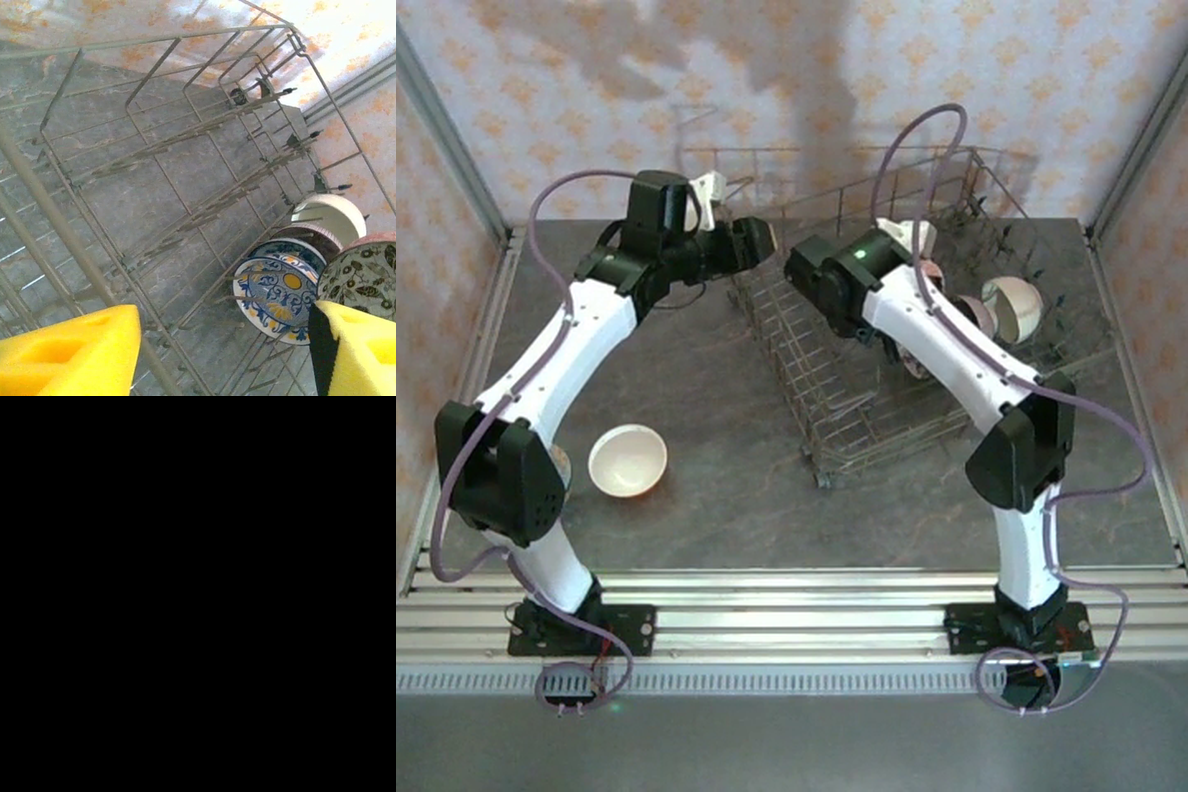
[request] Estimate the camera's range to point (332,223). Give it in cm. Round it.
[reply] 46cm.
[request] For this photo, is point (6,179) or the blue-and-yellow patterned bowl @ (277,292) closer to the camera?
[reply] Point (6,179).
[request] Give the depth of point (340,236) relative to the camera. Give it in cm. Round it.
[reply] 46cm.
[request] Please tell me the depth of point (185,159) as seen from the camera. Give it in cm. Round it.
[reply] 49cm.
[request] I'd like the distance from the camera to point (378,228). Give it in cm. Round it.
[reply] 69cm.
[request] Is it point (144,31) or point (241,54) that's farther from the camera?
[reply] Point (241,54).
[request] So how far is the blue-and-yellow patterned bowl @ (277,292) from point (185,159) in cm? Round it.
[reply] 23cm.
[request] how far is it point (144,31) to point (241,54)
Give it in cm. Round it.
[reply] 17cm.
